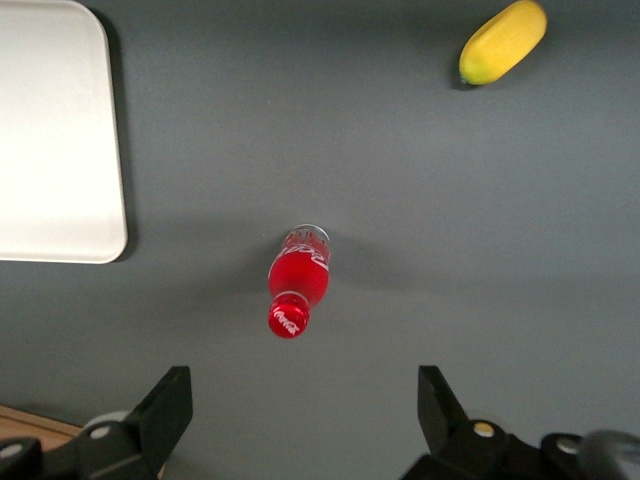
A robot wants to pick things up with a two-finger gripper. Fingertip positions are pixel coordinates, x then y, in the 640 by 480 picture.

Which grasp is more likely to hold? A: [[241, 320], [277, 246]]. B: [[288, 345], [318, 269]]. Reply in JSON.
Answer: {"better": "B", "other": "slips"}

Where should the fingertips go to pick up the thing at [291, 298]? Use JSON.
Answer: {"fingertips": [[257, 298], [324, 309]]}

